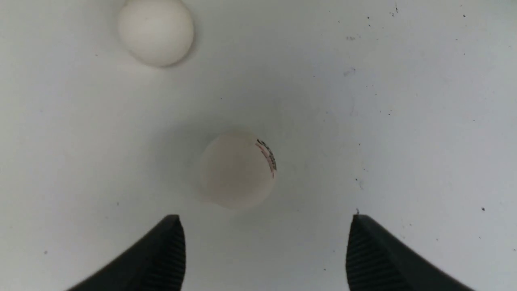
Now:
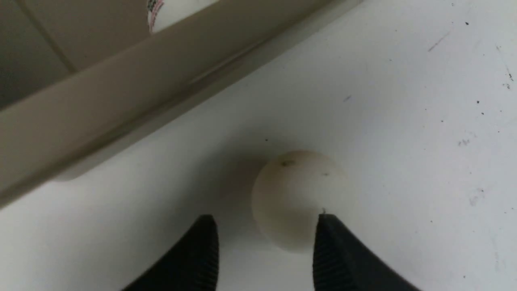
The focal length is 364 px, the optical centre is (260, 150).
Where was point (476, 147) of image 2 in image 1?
[358, 44]
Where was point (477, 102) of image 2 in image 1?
[368, 18]
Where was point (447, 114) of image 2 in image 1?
[344, 19]
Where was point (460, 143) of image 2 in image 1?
[348, 38]
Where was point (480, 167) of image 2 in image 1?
[357, 56]
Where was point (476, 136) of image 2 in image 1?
[360, 38]
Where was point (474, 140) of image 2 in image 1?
[359, 40]
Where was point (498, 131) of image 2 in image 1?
[378, 39]
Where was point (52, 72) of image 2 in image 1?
out of view
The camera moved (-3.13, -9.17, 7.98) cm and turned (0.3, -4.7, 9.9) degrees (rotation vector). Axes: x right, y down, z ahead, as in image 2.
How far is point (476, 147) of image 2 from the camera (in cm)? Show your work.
In image 1: (358, 44)
Lens distortion: small
With the camera's turn undone = (358, 44) rotated by (-0.3, 4.7, -9.9) degrees = (370, 25)
Shift in y = 25 − 147 = -122 px
Pixels from centre = 25 − 150 = -125 px
Depth = (focal length × move down − pixels from centre × move ahead) / shift = (364 × (-9.17) − (-125) × 7.98) / (-122) = (-3337.88 − (-997.5)) / (-122) = -2340.38 / (-122) = 19.2 cm
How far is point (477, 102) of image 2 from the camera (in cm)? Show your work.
In image 1: (368, 18)
Lens distortion: small
With the camera's turn undone = (368, 18) rotated by (-0.3, 4.7, -9.9) degrees = (376, -3)
Shift in y = -3 − 102 = -105 px
Pixels from centre = -3 − 150 = -153 px
Depth = (focal length × move down − pixels from centre × move ahead) / shift = (364 × (-9.17) − (-153) × 7.98) / (-105) = (-3337.88 − (-1220.94)) / (-105) = -2116.94 / (-105) = 20.2 cm
